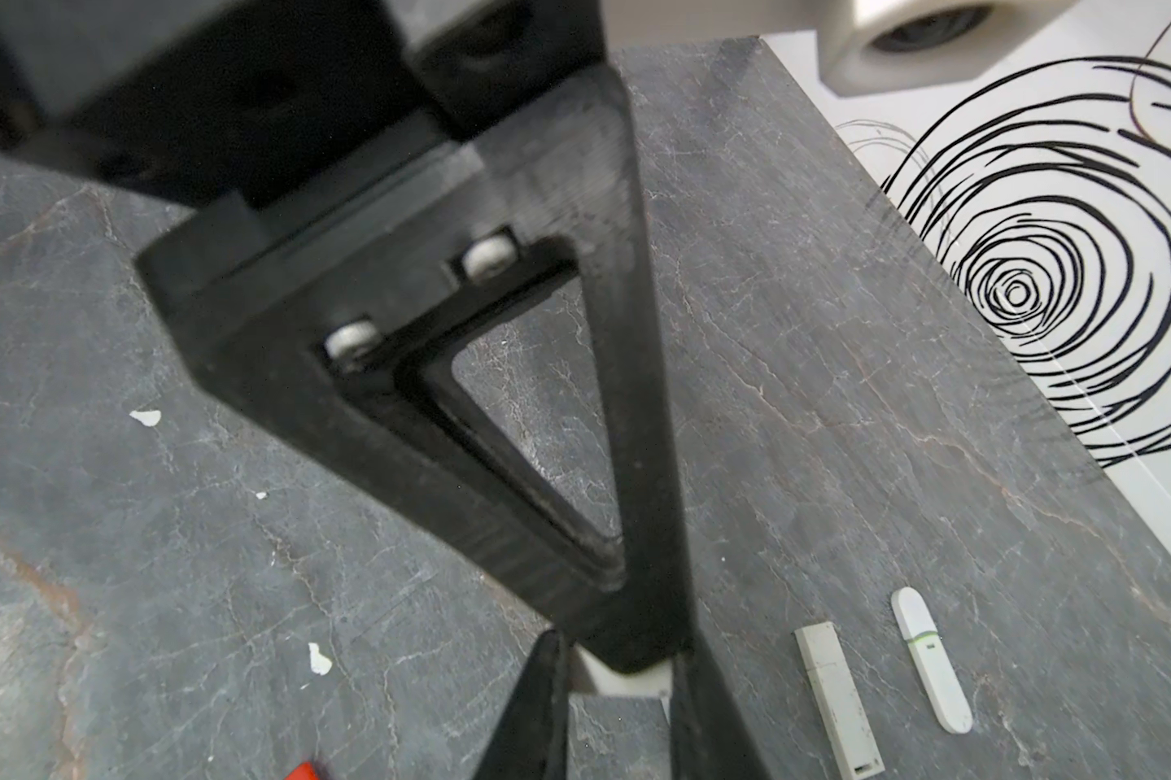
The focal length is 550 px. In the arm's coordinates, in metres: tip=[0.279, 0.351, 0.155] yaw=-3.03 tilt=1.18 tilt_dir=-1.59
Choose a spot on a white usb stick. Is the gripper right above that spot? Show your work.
White usb stick: at (858, 762)
Spot straight below the gripper: (621, 653)
Offset right in the image ≈ 0.151 m
Offset up in the image ≈ 0.000 m
Image right, in the arm's axes = (cos(yaw), sin(yaw)) = (cos(-3.03), sin(-3.03)) = (-0.994, -0.111)
Image up, in the arm's axes = (-sin(yaw), cos(yaw)) = (0.111, -0.994)
Move = offset right × image right + offset up × image up = 0.151 × (-0.994, -0.111) + 0.000 × (0.111, -0.994) = (-0.150, -0.017) m
New position = tip + move = (0.279, 0.351) + (-0.150, -0.017) = (0.129, 0.334) m
Distance to move = √((-0.150)² + (-0.017)²) = 0.151 m
Lined up (within 0.02 m)? 0.151 ≥ 0.02, so no
